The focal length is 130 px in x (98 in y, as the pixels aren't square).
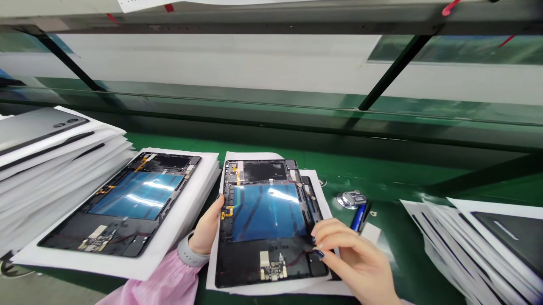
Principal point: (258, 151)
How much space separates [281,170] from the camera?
281 millimetres

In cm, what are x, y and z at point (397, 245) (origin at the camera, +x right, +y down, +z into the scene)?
(29.4, 26.4, 27.8)

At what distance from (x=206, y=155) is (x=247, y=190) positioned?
169mm

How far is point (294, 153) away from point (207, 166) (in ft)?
1.069

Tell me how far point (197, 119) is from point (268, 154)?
1.975 ft

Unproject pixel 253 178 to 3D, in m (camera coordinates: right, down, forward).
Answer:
(-0.010, 0.072, 0.265)

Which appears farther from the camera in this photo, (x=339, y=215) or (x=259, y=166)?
(x=339, y=215)

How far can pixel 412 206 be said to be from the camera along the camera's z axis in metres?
0.319

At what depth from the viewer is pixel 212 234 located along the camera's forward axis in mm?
209

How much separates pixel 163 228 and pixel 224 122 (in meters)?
0.607

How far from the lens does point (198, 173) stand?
0.994ft

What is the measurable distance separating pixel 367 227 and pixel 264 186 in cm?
27.6

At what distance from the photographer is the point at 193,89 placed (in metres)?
1.310

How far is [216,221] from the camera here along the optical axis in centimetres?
21.4

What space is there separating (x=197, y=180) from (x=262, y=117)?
24.54 inches

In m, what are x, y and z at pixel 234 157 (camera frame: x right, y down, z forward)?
(-0.052, 0.019, 0.292)

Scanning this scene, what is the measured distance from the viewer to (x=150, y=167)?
316 millimetres

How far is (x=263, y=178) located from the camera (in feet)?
0.876

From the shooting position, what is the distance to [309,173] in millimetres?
370
